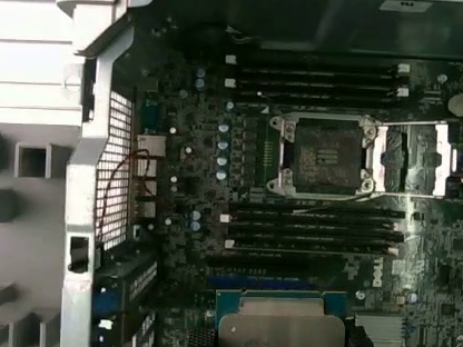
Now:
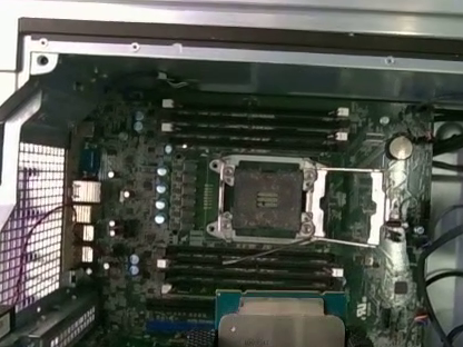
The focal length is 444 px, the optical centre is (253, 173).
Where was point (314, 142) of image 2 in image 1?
[373, 100]
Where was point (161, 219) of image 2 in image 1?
[223, 176]
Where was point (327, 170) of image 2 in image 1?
[389, 125]
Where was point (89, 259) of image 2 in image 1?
[152, 215]
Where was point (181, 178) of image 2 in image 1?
[242, 135]
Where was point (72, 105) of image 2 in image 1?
[149, 51]
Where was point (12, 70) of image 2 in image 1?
[110, 2]
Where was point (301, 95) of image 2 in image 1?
[361, 52]
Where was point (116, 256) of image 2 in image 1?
[177, 212]
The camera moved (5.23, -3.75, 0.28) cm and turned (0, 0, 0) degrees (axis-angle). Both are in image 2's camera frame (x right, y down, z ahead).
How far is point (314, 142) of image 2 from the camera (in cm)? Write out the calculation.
Match in image 1: (373, 100)
Lens distortion: small
Corrected for the turn = (373, 100) rotated by (0, 0, 0) degrees = (373, 100)
Parallax in x = 373 - 314 = 59 px
Pixels from centre = 373 - 253 = 120 px
Depth = (focal length × move right - pixels from centre × move ahead) / parallax = (444 × 5.23 - 120 × 0.28) / 59 = (2322.12 - 33.6) / 59 = 2288.52 / 59 = 38.8 cm
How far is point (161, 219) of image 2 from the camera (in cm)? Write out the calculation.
Match in image 1: (223, 176)
Lens distortion: small
Corrected for the turn = (223, 176) rotated by (0, 0, 0) degrees = (223, 176)
Parallax in x = 223 - 161 = 62 px
Pixels from centre = 223 - 253 = -30 px
Depth = (focal length × move right - pixels from centre × move ahead) / parallax = (444 × 5.23 - (-30) × 0.28) / 62 = (2322.12 - (-8.4)) / 62 = 2330.52 / 62 = 37.6 cm
